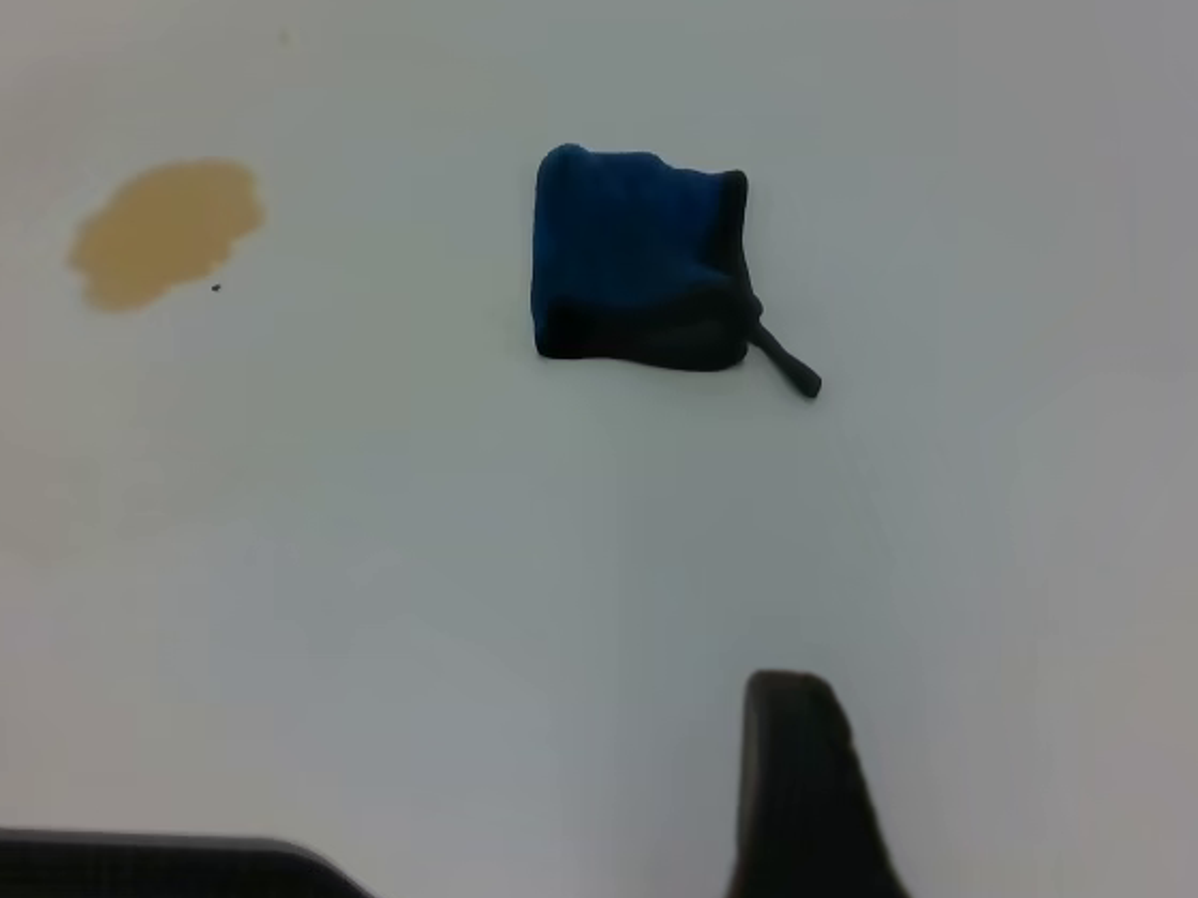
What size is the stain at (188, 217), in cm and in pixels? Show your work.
Real size ≈ 9.1 cm
Endpoints: (78, 271), (255, 185)
Size in the image = √((255 − 78)² + (271 − 185)²) = 197 px
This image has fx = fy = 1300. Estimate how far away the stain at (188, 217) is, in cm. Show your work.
Distance from the camera = focal length × real size / size in the image = 1300 × 9.1 / 197 = 60.1 cm
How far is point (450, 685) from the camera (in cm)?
49.1
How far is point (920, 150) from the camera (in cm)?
63.1
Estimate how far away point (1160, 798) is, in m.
0.461
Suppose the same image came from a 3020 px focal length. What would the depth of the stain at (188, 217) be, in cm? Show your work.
Distance from the camera = focal length × real size / size in the image = 3020 × 9.1 / 197 = 139.5 cm
